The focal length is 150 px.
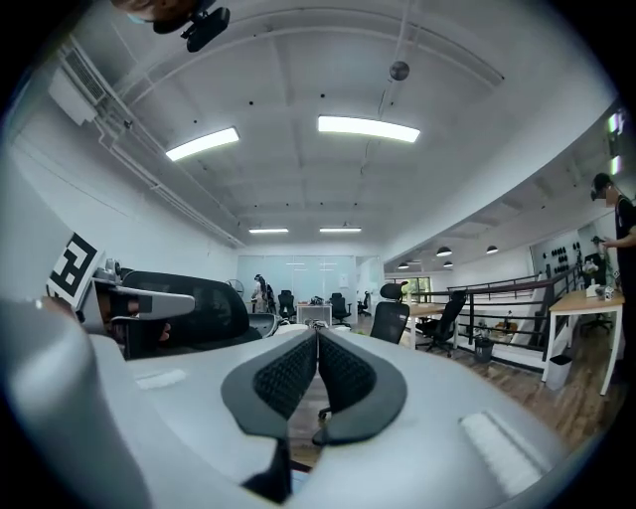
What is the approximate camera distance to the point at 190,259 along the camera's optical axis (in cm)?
349.7

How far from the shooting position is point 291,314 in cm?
437.8

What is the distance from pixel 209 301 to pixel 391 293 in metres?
1.339

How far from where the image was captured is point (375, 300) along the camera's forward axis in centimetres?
564.6

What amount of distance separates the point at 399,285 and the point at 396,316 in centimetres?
25.6

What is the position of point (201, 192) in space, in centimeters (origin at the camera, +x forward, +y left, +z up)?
(325.0, 310.1, 167.3)

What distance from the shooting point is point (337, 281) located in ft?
16.626

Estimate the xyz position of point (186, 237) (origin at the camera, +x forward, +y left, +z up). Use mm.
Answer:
(3367, 3628, 498)

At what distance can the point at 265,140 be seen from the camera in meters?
2.324

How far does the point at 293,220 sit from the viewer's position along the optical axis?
17.583ft

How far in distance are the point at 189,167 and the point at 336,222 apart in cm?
477.3

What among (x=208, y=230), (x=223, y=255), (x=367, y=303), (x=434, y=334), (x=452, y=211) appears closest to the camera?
(x=434, y=334)

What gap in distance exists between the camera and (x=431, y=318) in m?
2.307

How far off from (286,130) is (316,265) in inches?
157.03

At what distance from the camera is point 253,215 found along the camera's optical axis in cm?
474.1

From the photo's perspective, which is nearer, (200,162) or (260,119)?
(260,119)

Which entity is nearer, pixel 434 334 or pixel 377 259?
pixel 434 334

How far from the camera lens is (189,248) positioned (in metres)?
3.484

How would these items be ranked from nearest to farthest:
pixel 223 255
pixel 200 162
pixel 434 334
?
pixel 434 334, pixel 200 162, pixel 223 255

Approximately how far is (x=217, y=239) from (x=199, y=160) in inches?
109.34

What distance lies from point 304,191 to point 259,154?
1556 millimetres

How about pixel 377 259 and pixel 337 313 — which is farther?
pixel 377 259

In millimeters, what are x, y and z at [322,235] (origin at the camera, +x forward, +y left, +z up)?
(5459, -177, 731)
